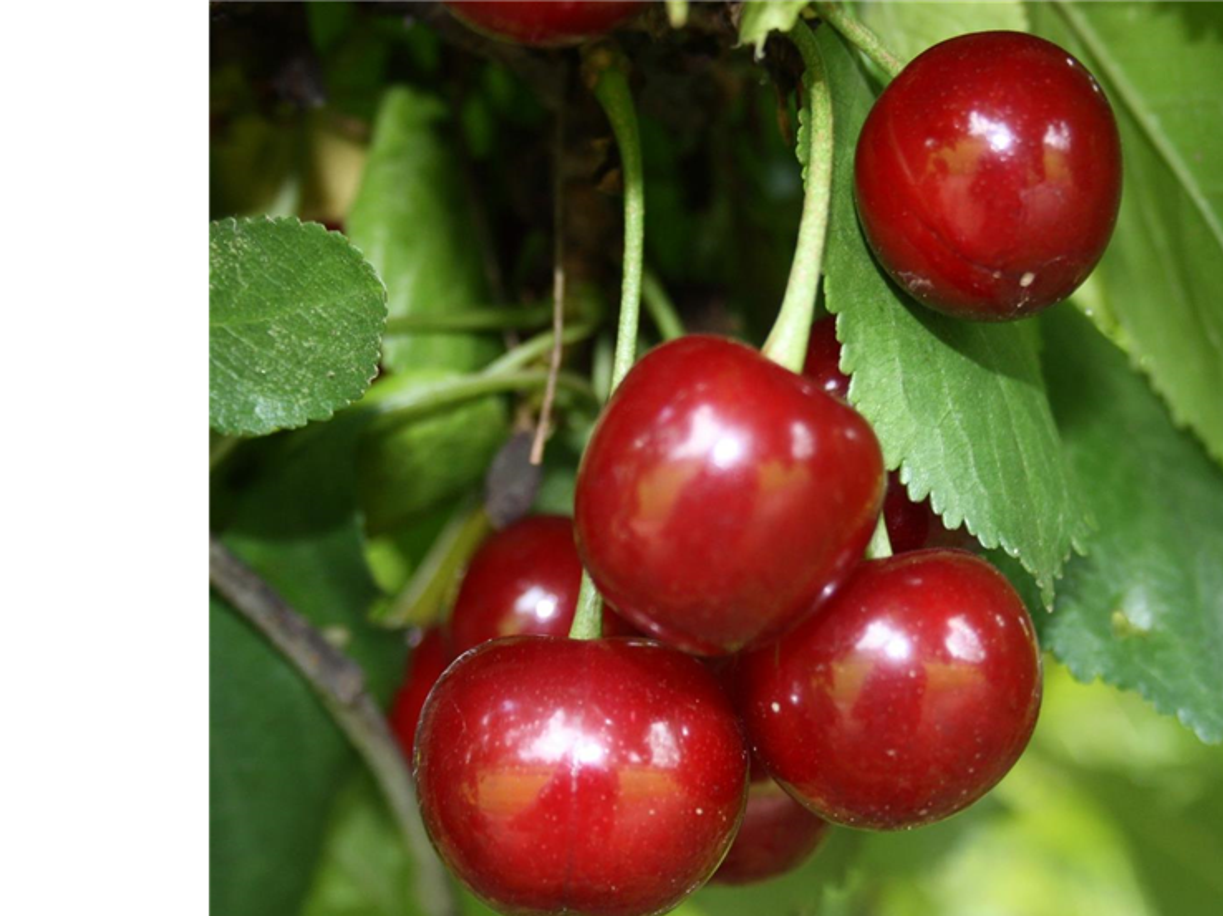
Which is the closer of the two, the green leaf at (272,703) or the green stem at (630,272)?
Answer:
green stem
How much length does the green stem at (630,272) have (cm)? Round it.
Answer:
4
